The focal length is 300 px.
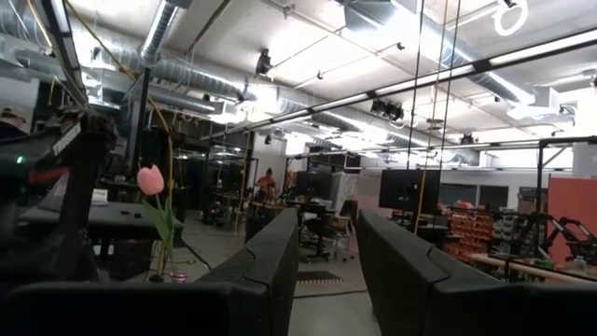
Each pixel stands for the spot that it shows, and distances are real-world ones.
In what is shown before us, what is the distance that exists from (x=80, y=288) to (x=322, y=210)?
4.857 meters

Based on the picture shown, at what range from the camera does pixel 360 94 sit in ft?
11.535

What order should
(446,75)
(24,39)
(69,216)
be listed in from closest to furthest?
1. (69,216)
2. (446,75)
3. (24,39)

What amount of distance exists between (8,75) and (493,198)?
23.918 feet

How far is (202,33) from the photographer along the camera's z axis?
146.68 inches

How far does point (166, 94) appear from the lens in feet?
15.542

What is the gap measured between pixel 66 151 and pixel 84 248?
205 mm

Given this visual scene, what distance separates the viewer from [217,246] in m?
4.703

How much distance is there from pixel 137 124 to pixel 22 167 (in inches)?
25.38

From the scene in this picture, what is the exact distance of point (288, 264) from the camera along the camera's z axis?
79 mm

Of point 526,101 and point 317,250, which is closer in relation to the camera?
point 526,101

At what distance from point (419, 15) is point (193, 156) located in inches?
172.27

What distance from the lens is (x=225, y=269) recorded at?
0.206 feet

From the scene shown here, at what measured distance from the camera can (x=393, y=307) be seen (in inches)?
3.05

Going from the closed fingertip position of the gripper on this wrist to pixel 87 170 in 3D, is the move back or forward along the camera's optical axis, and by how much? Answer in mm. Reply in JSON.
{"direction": "forward", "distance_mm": 452}

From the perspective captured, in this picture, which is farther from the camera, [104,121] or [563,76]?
[563,76]

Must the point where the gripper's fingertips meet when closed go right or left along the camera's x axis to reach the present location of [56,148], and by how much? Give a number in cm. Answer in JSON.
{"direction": "left", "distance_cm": 39.3}

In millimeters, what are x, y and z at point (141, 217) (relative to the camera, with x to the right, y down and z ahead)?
(-581, 176, 1100)

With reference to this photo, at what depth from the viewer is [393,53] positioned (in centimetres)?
374.0

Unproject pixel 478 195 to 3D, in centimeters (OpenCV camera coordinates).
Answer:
(285.3, 41.7, 485.5)

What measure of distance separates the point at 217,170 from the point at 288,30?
299.1 centimetres

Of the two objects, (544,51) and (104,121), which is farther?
(544,51)

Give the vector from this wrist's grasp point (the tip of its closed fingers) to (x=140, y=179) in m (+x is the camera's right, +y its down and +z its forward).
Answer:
(-0.270, -0.002, 0.380)

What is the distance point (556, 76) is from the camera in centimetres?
350.5

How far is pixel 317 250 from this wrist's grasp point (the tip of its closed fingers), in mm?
4988

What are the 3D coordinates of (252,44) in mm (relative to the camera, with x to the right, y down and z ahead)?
(-625, -1614, 3902)

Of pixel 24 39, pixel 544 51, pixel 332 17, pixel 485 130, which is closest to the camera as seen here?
pixel 544 51
